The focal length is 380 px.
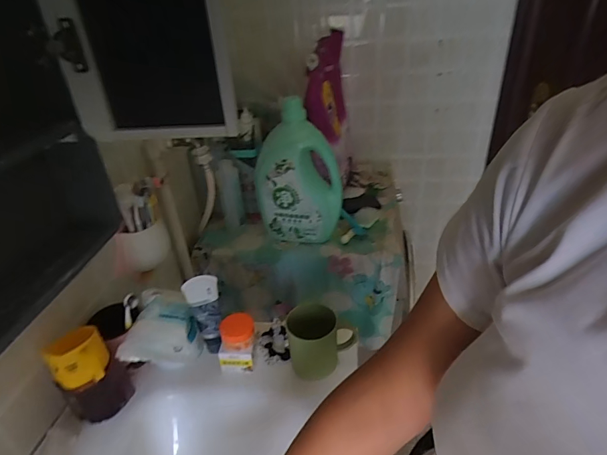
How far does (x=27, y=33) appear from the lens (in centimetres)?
48.3

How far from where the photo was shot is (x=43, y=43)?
49.3 centimetres

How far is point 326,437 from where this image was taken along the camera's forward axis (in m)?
0.358

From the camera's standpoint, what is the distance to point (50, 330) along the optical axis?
63.6 cm

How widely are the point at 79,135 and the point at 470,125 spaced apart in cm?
119.7

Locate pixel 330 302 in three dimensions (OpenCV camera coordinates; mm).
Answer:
(74, 208, 1062)

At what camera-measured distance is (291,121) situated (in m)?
0.887

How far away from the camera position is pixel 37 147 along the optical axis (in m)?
0.512

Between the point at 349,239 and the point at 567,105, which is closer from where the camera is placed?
the point at 567,105

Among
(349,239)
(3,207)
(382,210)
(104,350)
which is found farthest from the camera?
(382,210)

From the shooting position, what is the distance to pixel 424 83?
4.040ft

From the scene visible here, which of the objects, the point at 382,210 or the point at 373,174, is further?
the point at 373,174

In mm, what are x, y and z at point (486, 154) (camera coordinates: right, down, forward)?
(660, -264, 1384)

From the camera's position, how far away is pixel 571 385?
0.173 m

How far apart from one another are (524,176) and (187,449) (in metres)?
0.649

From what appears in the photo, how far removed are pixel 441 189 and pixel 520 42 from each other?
0.534 metres

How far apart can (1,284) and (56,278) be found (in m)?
0.062

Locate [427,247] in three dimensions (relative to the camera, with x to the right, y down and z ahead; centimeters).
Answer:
(51.0, 8.4, 158.5)

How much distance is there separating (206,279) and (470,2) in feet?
3.346

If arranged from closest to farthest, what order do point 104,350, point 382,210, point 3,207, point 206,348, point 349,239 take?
point 3,207 → point 104,350 → point 206,348 → point 349,239 → point 382,210

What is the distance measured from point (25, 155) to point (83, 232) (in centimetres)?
12.8

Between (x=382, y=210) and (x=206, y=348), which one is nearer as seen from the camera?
(x=206, y=348)

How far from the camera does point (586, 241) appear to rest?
0.606 ft
